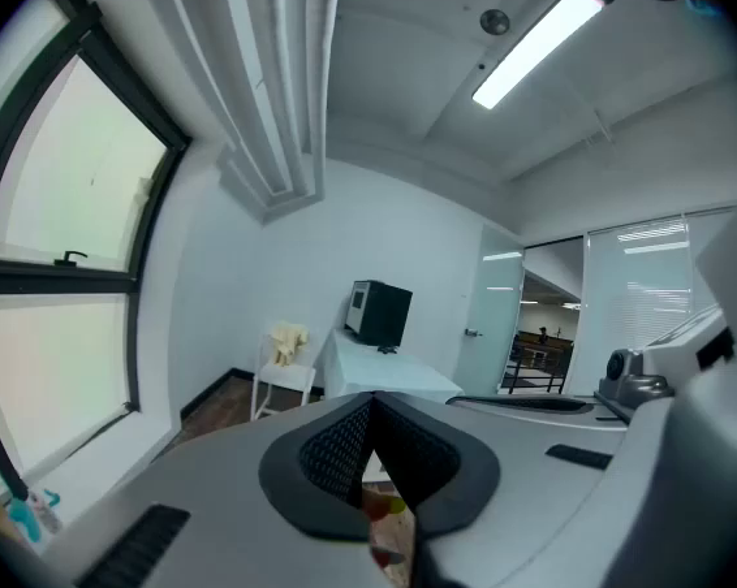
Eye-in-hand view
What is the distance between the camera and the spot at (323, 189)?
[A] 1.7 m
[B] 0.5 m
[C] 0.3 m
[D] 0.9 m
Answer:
A
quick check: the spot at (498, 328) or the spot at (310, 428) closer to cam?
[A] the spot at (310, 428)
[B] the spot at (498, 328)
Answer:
A
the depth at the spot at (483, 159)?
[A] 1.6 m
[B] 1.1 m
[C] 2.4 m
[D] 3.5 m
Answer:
C
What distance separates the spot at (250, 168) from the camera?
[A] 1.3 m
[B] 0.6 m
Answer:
A
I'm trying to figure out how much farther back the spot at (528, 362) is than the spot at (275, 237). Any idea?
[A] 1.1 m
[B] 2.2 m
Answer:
A
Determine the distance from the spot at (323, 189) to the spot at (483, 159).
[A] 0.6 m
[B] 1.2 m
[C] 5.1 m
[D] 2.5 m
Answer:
D
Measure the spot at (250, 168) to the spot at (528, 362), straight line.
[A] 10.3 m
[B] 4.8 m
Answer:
B
